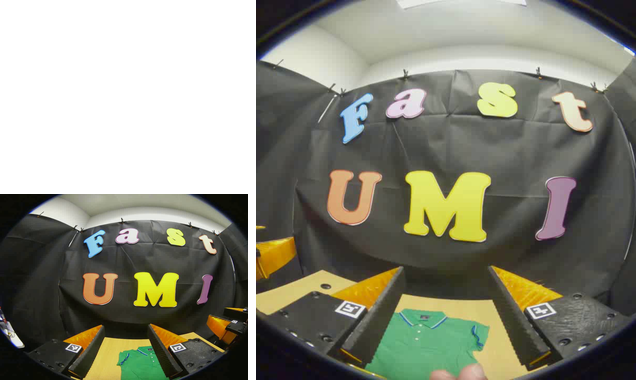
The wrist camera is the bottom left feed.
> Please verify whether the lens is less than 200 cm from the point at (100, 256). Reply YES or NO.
YES
